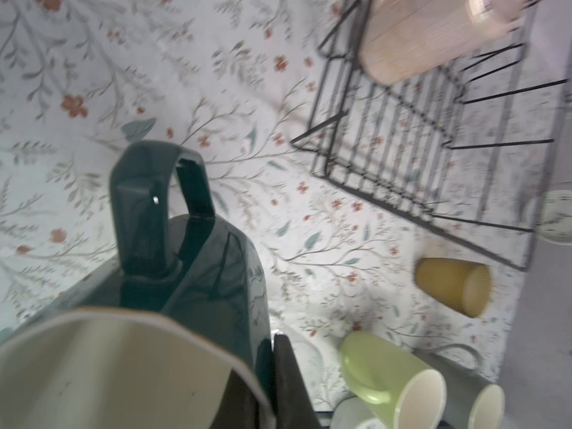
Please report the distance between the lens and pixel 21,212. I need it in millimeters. 179 mm
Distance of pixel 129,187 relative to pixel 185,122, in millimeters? 199 mm
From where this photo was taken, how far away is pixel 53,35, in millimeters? 179 mm
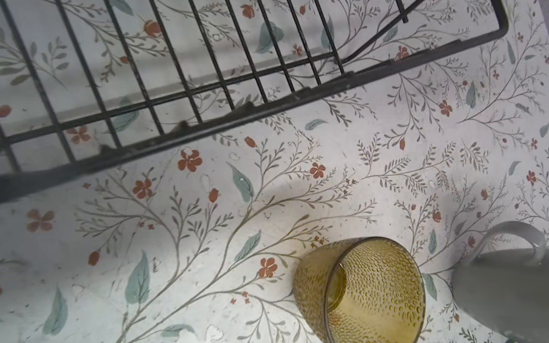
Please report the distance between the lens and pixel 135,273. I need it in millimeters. 197 mm
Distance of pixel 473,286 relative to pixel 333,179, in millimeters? 167 mm
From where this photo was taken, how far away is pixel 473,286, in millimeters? 249 mm
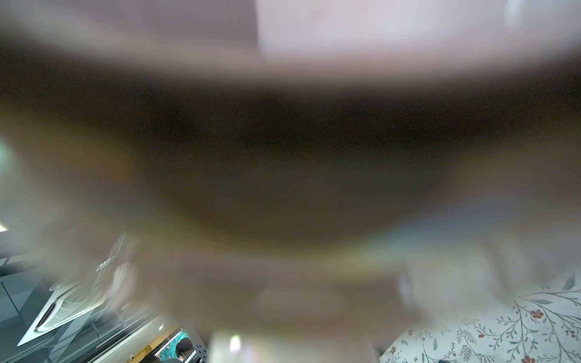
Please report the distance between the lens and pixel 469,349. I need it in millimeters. 378 mm
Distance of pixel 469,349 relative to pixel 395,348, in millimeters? 192 mm
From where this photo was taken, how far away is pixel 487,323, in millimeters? 383 mm
